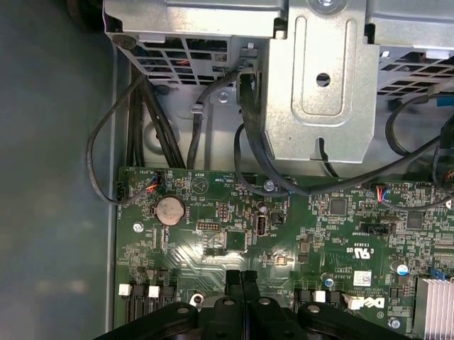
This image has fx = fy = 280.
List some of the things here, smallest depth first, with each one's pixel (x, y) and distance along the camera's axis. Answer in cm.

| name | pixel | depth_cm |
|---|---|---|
| silver screw | [313, 309] | 10.7 |
| silver metal bracket | [320, 77] | 12.3 |
| black cable | [250, 114] | 13.5 |
| black cable | [231, 77] | 17.3 |
| black cable | [437, 154] | 19.6 |
| silver heat sink | [434, 307] | 20.0 |
| black cable | [238, 172] | 20.0 |
| silver screw | [269, 185] | 20.4 |
| silver screw | [137, 227] | 20.5 |
| black cable | [152, 102] | 20.7 |
| green circuit board | [178, 241] | 20.7 |
| silver screw | [394, 323] | 20.9 |
| black cable | [328, 166] | 20.9 |
| silver screw | [223, 96] | 21.4 |
| black cable | [166, 148] | 21.4 |
| black cable | [138, 109] | 21.7 |

